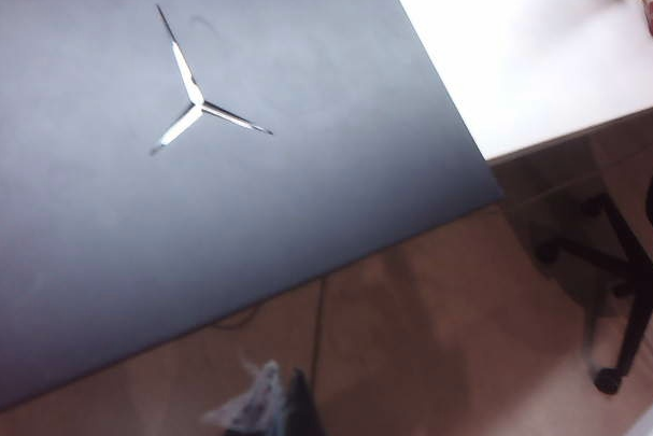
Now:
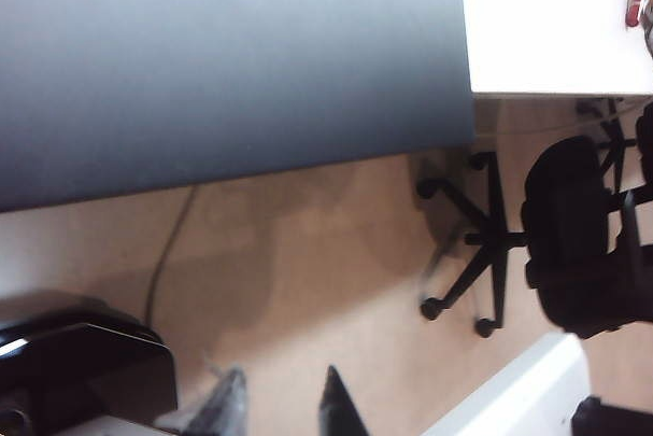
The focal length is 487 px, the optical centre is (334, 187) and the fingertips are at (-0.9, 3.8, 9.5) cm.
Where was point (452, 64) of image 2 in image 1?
[456, 146]
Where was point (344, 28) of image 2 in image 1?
[352, 156]
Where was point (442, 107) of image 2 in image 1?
[458, 179]
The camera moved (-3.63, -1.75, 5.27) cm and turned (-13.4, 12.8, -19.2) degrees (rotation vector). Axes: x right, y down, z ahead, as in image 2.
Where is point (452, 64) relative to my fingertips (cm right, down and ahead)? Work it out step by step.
In image 1: (456, 146)
Lens distortion: small
Corrected for the turn = (456, 146) rotated by (13.4, -12.8, 19.2) degrees = (375, 57)
Shift in x = 375 − 452 = -77 px
Pixels from centre = 375 − 334 = 41 px
Depth = (focal length × move right − pixels from centre × move ahead) / shift = (487 × (-3.63) − 41 × 5.27) / (-77) = (-1767.81 − 216.07) / (-77) = -1983.88 / (-77) = 25.8 cm
Right of the camera = (x − centre x) × depth / focal length = (452 − 334) × 25.8 / 487 = 6.3 cm
Down from the camera = (y − centre y) × depth / focal length = (64 − 187) × 25.8 / 487 = -6.5 cm
Offset = (right, down, depth) − fingertips = (6.3, -6.5, 25.8) − (-0.9, 3.8, 9.5) = (7.2, -10.3, 16.3) cm
Between the fingers? no
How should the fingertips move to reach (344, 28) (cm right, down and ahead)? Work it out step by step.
In image 1: (352, 156)
Lens distortion: small
Corrected for the turn = (352, 156) rotated by (13.4, -12.8, 19.2) degrees = (272, 28)
Shift in x = 272 − 344 = -72 px
Pixels from centre = 272 − 334 = -62 px
Depth = (focal length × move right − pixels from centre × move ahead) / shift = (487 × (-3.63) − (-62) × 5.27) / (-72) = (-1767.81 − (-326.74)) / (-72) = -1441.07 / (-72) = 20.0 cm
Right of the camera = (x − centre x) × depth / focal length = (344 − 334) × 20.0 / 487 = 0.4 cm
Down from the camera = (y − centre y) × depth / focal length = (28 − 187) × 20.0 / 487 = -6.5 cm
Offset = (right, down, depth) − fingertips = (0.4, -6.5, 20.0) − (-0.9, 3.8, 9.5) = (1.3, -10.3, 10.5) cm
Between the fingers? no
